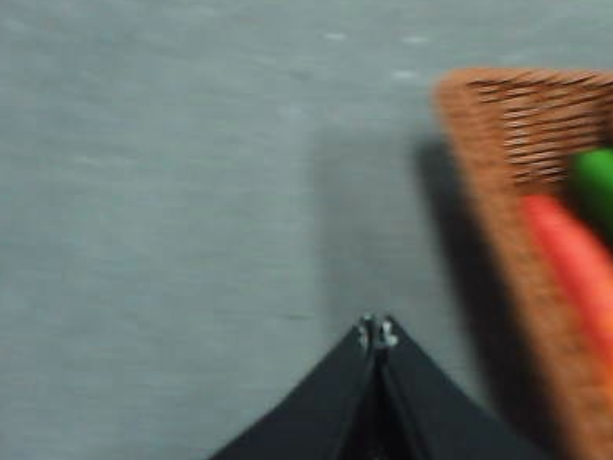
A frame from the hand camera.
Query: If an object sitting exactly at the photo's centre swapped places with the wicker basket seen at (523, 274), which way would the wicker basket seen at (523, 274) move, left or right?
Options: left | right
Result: left
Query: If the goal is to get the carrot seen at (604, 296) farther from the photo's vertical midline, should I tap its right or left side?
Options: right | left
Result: left
